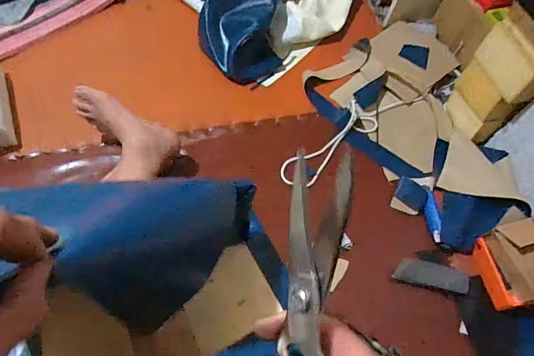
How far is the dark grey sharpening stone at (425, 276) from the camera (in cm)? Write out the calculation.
Edges: (396, 267), (469, 284)
Actual span ≈ 14.8 cm
Span in the image = √((469 − 396)² + (284 − 267)²) = 75 px
Focal length ≈ 380 px
Depth = focal length × actual span / span in the image = 380 × 14.8 / 75 = 75.0 cm
